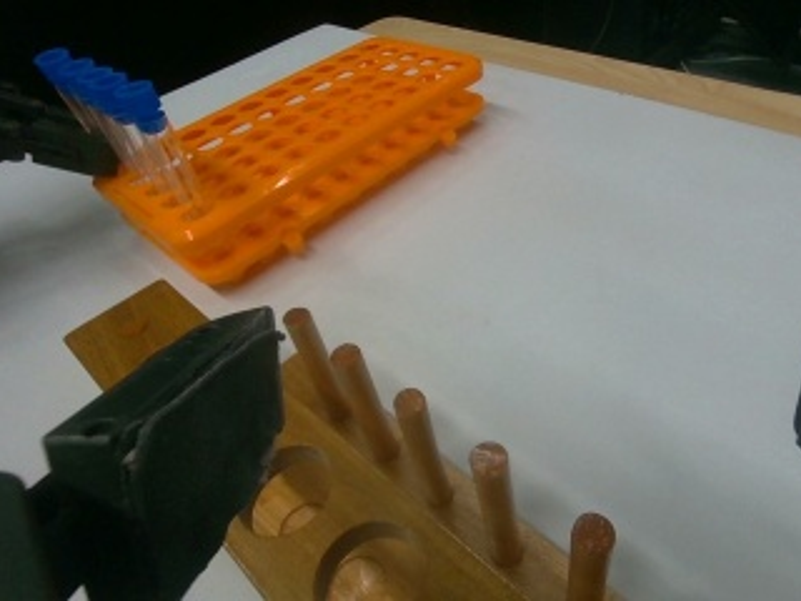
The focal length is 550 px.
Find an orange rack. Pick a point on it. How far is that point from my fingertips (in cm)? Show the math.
Where the fingertips would meet: pixel (525, 331), depth ≈ 11.2 cm
Orange rack: pixel (311, 141), depth ≈ 32.9 cm
Ahead = object depth - fingertip depth = 32.9 - 11.2 = 21.7 cm
Right of the fingertips ≈ -11.2 cm
Down from the fingertips ≈ -10.3 cm
Total distance = √(ahead² + right² + down²) = √(21.7² + (-11.2)² + (-10.3)²) = 26.5 cm
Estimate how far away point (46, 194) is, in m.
0.423
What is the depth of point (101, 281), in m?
0.335
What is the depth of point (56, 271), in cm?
34.8
